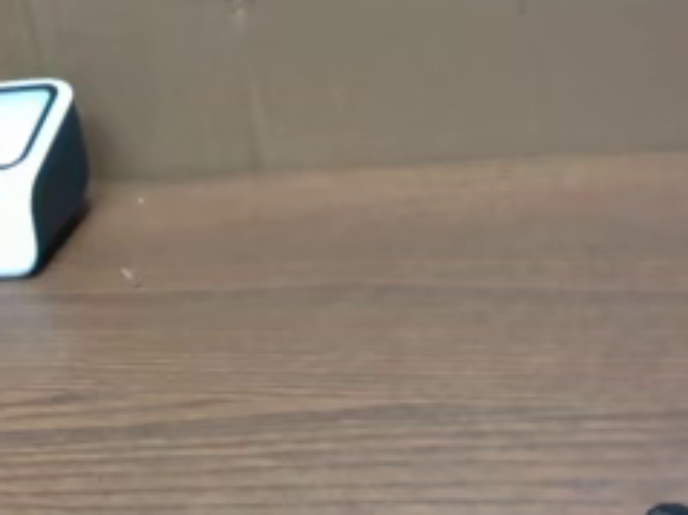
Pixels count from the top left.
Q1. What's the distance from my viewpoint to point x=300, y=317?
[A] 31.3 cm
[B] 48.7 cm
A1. B

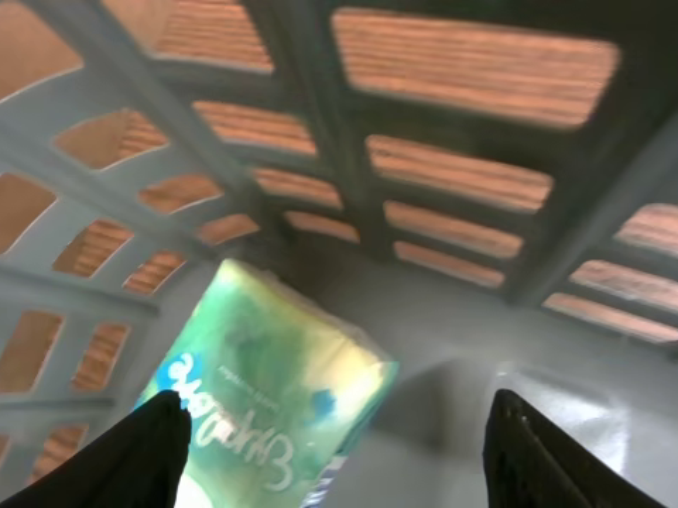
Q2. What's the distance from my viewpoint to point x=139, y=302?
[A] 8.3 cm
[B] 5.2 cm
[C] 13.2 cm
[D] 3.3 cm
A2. C

